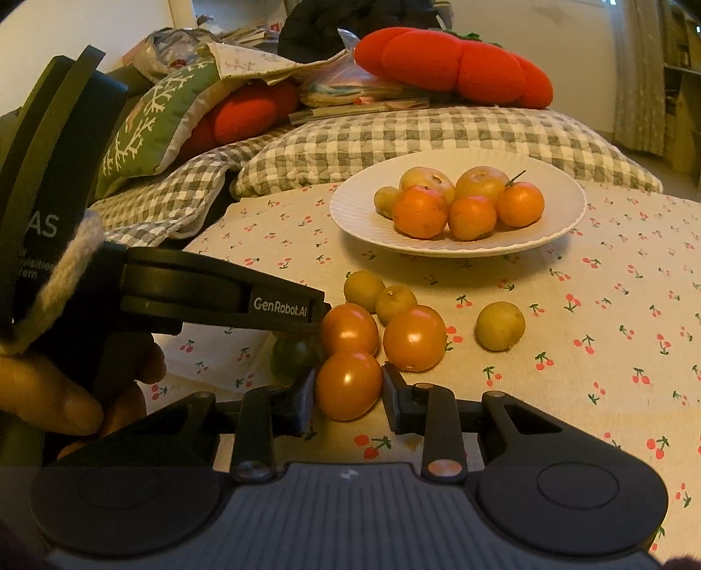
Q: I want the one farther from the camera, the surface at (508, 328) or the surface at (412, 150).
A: the surface at (412, 150)
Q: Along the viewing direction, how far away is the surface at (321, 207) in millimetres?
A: roughly 351 millimeters
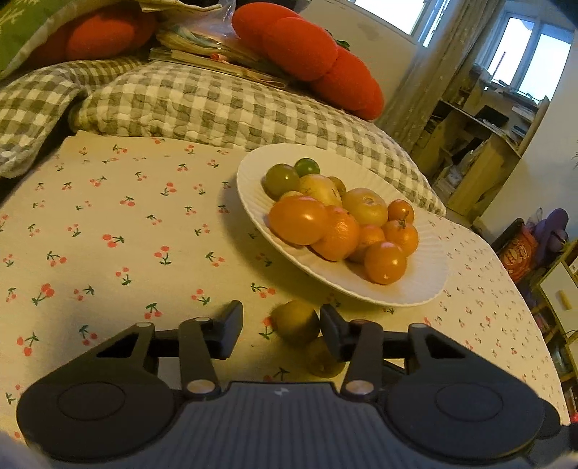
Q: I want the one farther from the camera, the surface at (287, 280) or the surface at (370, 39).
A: the surface at (370, 39)
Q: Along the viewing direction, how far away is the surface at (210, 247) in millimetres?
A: roughly 195 millimeters
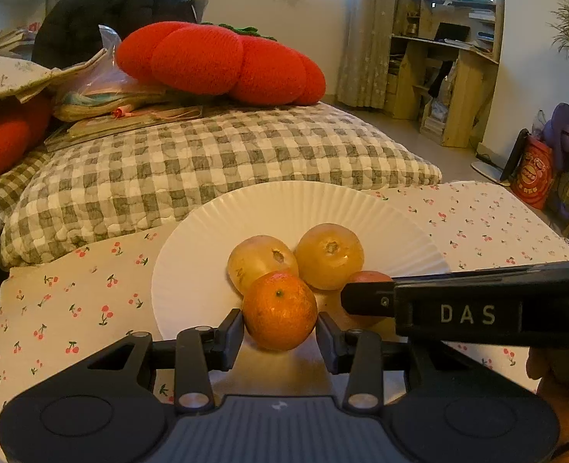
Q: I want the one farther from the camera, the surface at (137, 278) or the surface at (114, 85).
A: the surface at (114, 85)
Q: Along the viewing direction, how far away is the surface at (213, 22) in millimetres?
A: roughly 1633 millimeters
